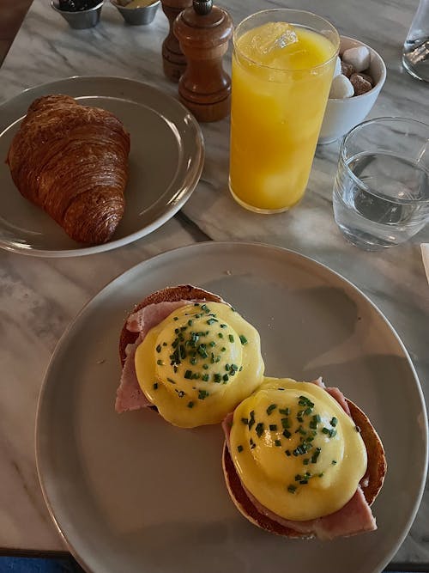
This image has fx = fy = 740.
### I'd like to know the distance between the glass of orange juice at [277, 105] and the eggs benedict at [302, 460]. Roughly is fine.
23 centimetres

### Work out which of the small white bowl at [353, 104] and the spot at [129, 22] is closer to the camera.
the small white bowl at [353, 104]

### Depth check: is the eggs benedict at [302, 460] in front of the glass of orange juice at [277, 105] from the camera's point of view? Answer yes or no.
yes

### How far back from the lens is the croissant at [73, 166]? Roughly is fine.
54 centimetres

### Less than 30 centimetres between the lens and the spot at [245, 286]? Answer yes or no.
no

